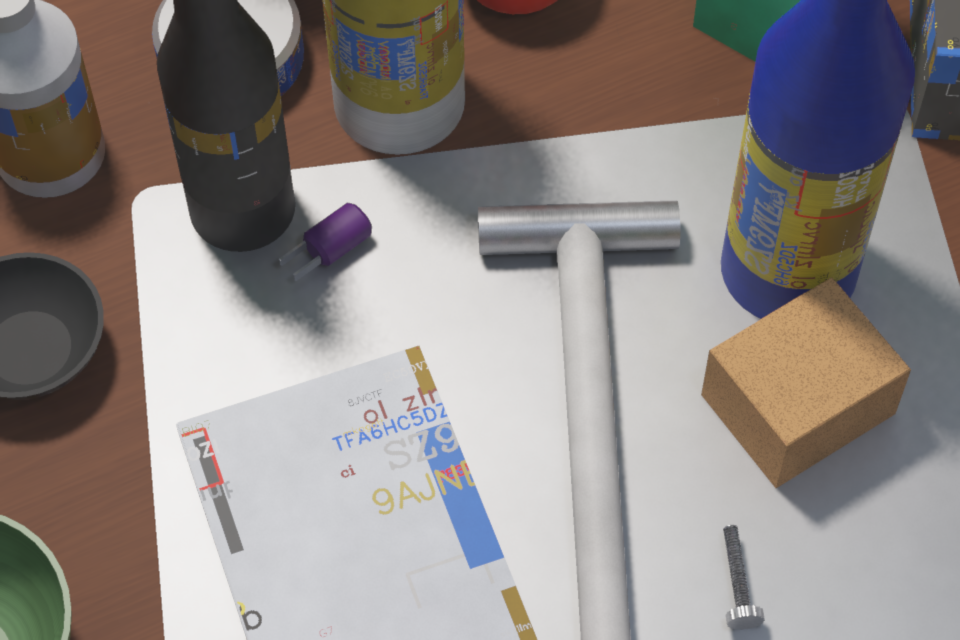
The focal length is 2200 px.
> Camera distance of the bolt at (739, 585)? Tell me briefly.
Around 110.7 cm.
> Figure out whether the surface at (731, 153) or the surface at (892, 130) is nearer the camera. Answer in a sentence.
The surface at (892, 130) is closer to the camera.
> How far into the scene is the plug at (332, 238), counting from the camera? Tell me briefly.
120.2 cm.
> Range to the surface at (139, 478)? Tell me briefly.
About 115.2 cm from the camera.
> Taking 54 cm as the threshold, is the box at (804, 381) beyond it from the camera? Yes or no?
yes
> I'd like the distance from the camera to the hammer at (588, 372). Answer in a sentence.
The depth is 115.4 cm.
